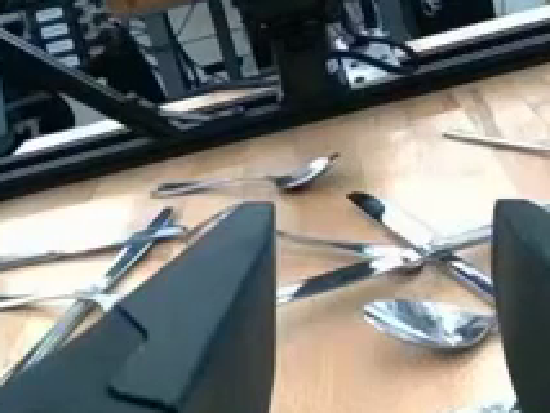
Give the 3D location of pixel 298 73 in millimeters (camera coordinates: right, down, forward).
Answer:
(21, -120, 749)

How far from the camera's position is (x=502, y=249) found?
0.104m

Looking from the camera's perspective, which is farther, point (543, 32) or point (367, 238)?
point (543, 32)

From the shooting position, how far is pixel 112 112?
0.794 m

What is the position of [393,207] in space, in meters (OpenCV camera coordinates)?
(0.078, 0.000, 0.553)

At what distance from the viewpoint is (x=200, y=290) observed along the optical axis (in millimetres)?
80

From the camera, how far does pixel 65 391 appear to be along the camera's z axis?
0.208ft

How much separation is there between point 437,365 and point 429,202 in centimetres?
16.9

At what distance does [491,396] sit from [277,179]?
0.309 metres

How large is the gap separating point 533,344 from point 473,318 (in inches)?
12.91

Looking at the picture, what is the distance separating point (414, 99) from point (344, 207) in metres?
0.201

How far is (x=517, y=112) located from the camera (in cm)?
64.9

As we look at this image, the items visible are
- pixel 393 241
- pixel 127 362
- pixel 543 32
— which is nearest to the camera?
pixel 127 362

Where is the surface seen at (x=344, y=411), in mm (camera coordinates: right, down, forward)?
(32, 90, 389)

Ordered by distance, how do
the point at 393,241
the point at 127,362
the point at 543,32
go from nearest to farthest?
the point at 127,362
the point at 393,241
the point at 543,32

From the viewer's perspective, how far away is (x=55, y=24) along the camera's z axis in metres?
2.529

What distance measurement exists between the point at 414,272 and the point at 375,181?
0.443 feet

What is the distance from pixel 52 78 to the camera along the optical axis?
79.0 centimetres

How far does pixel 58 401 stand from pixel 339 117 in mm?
701

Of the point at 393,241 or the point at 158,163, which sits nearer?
the point at 393,241

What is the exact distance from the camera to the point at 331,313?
463 millimetres

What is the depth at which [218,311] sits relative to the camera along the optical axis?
2.96 inches
